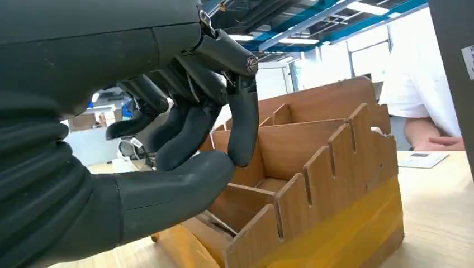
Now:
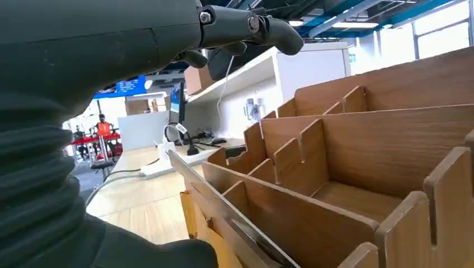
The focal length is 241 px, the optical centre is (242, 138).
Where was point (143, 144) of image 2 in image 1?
[94, 161]
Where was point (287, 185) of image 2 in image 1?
[234, 181]
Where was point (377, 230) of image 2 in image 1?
[275, 197]
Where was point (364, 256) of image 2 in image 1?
[265, 211]
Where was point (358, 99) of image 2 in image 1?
[284, 113]
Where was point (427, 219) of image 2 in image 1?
[305, 189]
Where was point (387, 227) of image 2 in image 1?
[279, 194]
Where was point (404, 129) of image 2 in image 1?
[307, 136]
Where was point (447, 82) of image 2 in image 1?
[335, 102]
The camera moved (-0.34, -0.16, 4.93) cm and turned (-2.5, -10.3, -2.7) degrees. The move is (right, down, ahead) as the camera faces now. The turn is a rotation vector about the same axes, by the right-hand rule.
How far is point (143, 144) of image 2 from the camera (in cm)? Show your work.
Same point in image 1: (94, 161)
Lens distortion: small
With the camera's turn undone = (94, 161) rotated by (2.5, 10.3, 2.7) degrees = (148, 143)
Parallax in x = 148 − 143 = 5 px, too small to triangulate
Depth ≈ 154.9 cm
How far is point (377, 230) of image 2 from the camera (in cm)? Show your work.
Same point in image 1: (275, 197)
Lens distortion: small
With the camera's turn undone = (275, 197) rotated by (2.5, 10.3, 2.7) degrees = (317, 191)
Parallax in x = 317 − 377 = -60 px
Pixels from centre = 317 − 242 = 75 px
Depth = (focal length × move right − pixels from centre × move ahead) / parallax = (241 × (-0.34) − 75 × 4.93) / (-60) = (-81.94 − 369.75) / (-60) = -451.69 / (-60) = 7.5 cm
